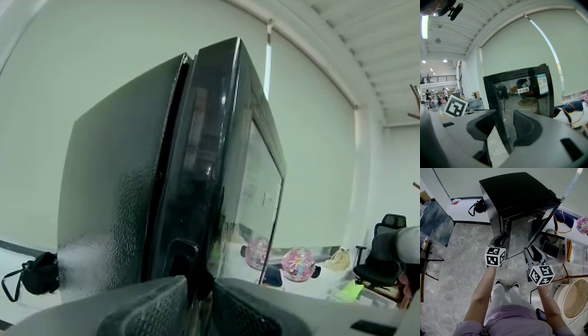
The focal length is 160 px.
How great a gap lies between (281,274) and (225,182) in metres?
1.347

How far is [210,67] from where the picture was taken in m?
0.119

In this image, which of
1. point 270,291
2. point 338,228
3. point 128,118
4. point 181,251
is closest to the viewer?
point 270,291

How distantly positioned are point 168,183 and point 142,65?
3.227 ft

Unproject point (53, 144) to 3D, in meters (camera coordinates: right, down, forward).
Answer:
(-0.766, -0.151, 0.605)

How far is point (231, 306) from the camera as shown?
6.7 cm

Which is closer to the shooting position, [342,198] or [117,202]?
[117,202]

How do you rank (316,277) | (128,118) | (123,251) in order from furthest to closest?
(316,277) → (128,118) → (123,251)

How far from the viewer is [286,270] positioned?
3.389 feet

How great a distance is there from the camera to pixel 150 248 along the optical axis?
10.4 centimetres

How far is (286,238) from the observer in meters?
1.187

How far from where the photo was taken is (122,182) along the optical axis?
0.131 m

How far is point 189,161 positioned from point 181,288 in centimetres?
8.2

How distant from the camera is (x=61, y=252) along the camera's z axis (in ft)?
0.713

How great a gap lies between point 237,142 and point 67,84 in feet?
3.366

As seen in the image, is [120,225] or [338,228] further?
[338,228]

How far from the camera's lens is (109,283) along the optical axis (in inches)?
4.59

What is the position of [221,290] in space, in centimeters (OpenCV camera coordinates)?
(0.8, 7.2, 7.8)

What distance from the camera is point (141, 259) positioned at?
10.4 centimetres

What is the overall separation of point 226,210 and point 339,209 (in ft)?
7.160

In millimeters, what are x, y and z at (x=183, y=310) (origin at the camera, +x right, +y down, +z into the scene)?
(-16, 91, 79)

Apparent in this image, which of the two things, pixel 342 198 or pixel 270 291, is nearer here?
pixel 270 291

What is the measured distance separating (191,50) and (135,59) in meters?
0.349
